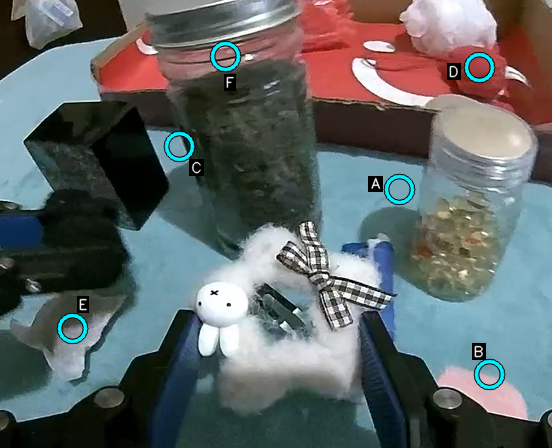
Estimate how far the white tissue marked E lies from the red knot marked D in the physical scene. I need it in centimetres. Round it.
31 centimetres

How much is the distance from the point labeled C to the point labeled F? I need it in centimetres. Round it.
17 centimetres

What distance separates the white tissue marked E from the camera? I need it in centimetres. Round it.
17 centimetres

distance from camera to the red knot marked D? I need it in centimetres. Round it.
25 centimetres

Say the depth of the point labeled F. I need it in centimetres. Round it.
12 centimetres

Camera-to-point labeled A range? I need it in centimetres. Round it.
22 centimetres

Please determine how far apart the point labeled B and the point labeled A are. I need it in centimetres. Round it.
12 centimetres

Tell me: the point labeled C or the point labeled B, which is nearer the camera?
the point labeled B

